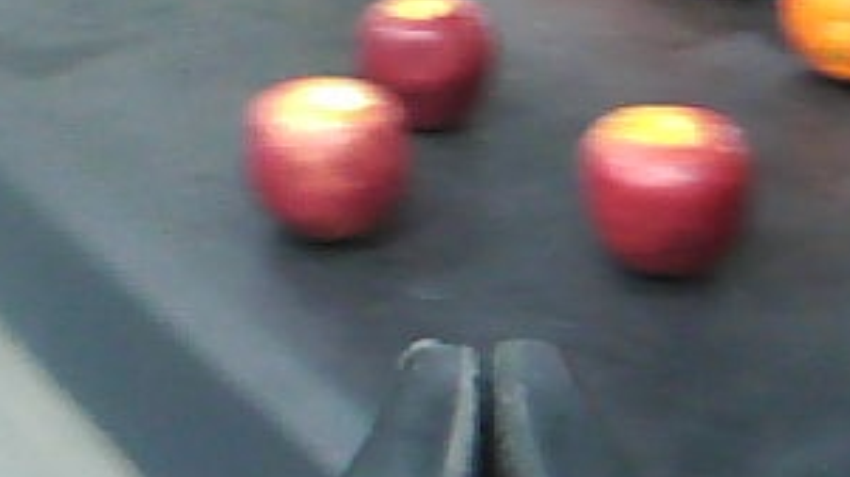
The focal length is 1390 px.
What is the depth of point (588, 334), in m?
0.62
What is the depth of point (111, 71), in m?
0.88
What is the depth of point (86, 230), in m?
0.55
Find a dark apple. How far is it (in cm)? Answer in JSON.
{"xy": [662, 170], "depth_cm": 63.4}
